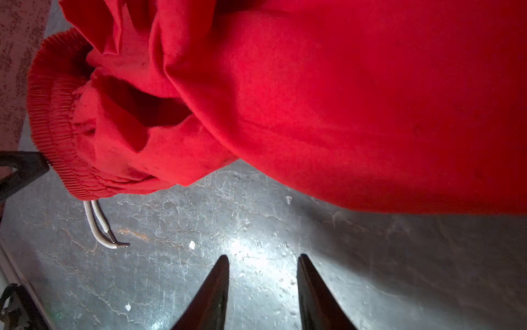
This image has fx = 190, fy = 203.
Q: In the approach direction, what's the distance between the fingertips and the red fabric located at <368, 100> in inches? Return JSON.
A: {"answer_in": 1.6}
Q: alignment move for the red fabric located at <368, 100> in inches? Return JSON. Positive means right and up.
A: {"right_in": 2.4, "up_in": 2.8}
